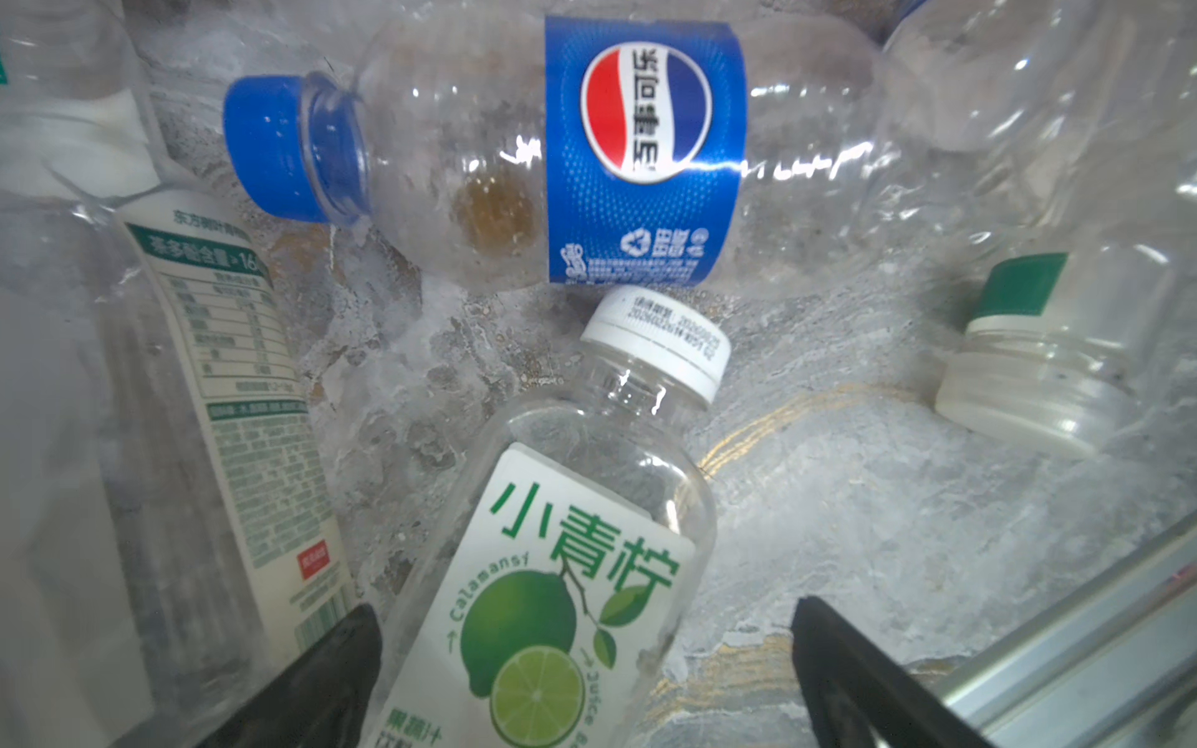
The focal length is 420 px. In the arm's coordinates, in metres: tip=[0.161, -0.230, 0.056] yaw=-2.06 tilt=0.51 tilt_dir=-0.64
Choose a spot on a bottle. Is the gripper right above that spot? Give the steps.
Bottle: pixel (596, 151)
Going straight down, the gripper lands at: (570, 552)
Error right in the image ≈ 0.002 m
Error up in the image ≈ 0.095 m
Image right, in the arm's axes = (cos(yaw), sin(yaw)) = (cos(-2.06), sin(-2.06)) = (-0.470, -0.883)
Image up, in the arm's axes = (-sin(yaw), cos(yaw)) = (0.883, -0.470)
Move = error right * image right + error up * image up = 0.002 * (-0.470, -0.883) + 0.095 * (0.883, -0.470) = (0.083, -0.046) m
New position = tip + move = (0.161, -0.230) + (0.083, -0.046) = (0.244, -0.276) m
Length of the move = sqrt(0.083^2 + (-0.046)^2) = 0.095 m
Lined up (within 0.02 m)? 0.095 >= 0.02, so no
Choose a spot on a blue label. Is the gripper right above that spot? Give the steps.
Blue label: pixel (646, 89)
Going straight down, the gripper lands at: (570, 552)
Error right in the image ≈ 0.012 m
Error up in the image ≈ 0.106 m
Image right, in the arm's axes = (cos(yaw), sin(yaw)) = (cos(-2.06), sin(-2.06)) = (-0.470, -0.883)
Image up, in the arm's axes = (-sin(yaw), cos(yaw)) = (0.883, -0.470)
Move = error right * image right + error up * image up = 0.012 * (-0.470, -0.883) + 0.106 * (0.883, -0.470) = (0.088, -0.060) m
New position = tip + move = (0.161, -0.230) + (0.088, -0.060) = (0.249, -0.290) m
Length of the move = sqrt(0.088^2 + (-0.060)^2) = 0.107 m
Lined up (within 0.02 m)? 0.107 >= 0.02, so no
